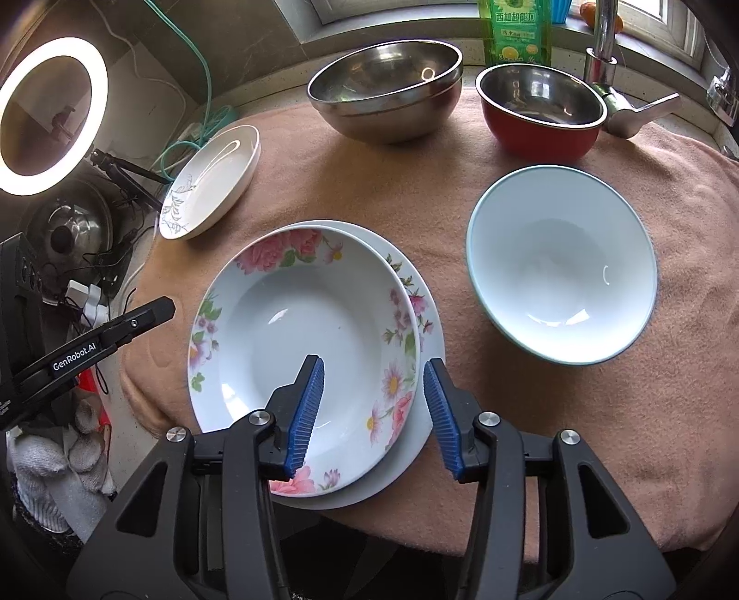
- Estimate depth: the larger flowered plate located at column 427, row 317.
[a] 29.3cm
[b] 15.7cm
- [b]
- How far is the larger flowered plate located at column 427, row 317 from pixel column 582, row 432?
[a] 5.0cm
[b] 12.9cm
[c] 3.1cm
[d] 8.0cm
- [b]
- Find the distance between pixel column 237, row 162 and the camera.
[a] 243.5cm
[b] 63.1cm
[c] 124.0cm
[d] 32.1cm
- [d]
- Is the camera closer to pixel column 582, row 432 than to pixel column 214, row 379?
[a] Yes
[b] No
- [a]
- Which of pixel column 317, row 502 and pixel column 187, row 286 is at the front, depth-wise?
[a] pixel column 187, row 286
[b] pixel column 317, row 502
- [b]
